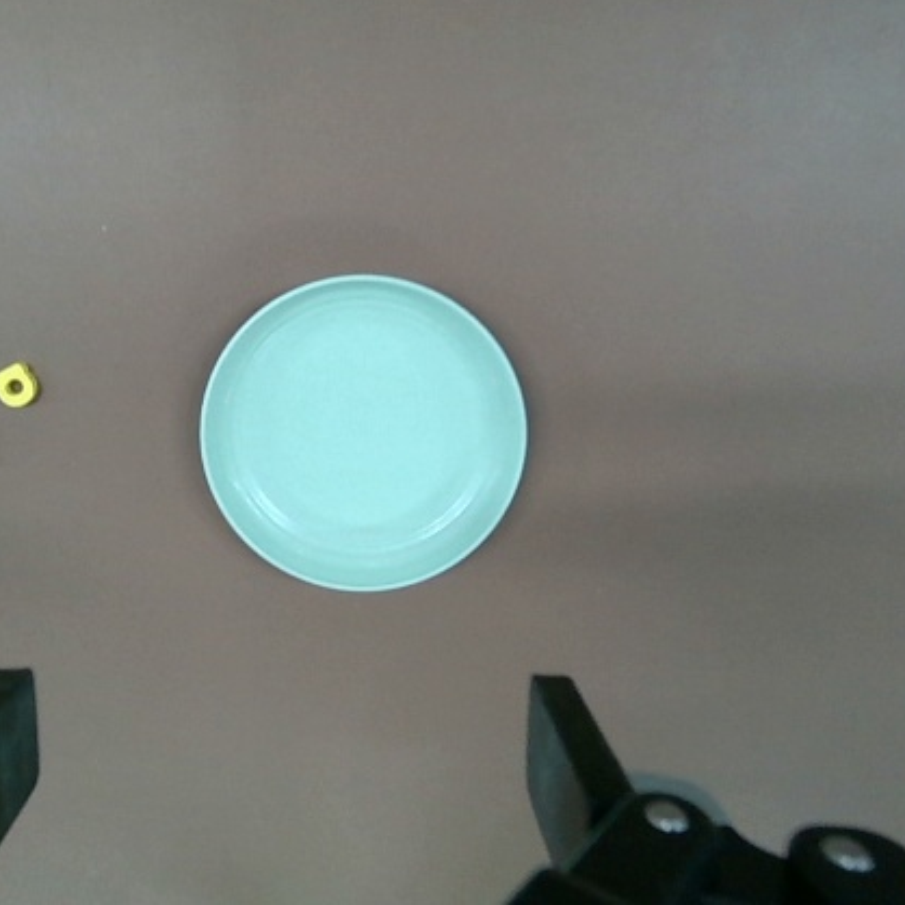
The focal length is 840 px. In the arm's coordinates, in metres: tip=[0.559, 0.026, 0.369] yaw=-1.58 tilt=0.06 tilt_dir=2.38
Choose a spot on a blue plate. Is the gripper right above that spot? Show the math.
Blue plate: at (362, 412)
Spot straight below the gripper: (348, 388)
Gap right in the picture ≈ 0.008 m
Gap up in the picture ≈ -0.015 m
Picture right, in the arm's axes = (cos(yaw), sin(yaw)) = (cos(-1.58), sin(-1.58)) = (-0.009, -1.000)
Picture up, in the arm's axes = (-sin(yaw), cos(yaw)) = (1.000, -0.009)
Move = gap right * picture right + gap up * picture up = 0.008 * (-0.009, -1.000) + (-0.015) * (1.000, -0.009) = (-0.015, -0.008) m
New position = tip + move = (0.559, 0.026) + (-0.015, -0.008) = (0.544, 0.018) m
Distance to move = sqrt((-0.015)^2 + (-0.008)^2) = 0.017 m
Lined up (within 0.02 m)? 0.017 < 0.02, so yes
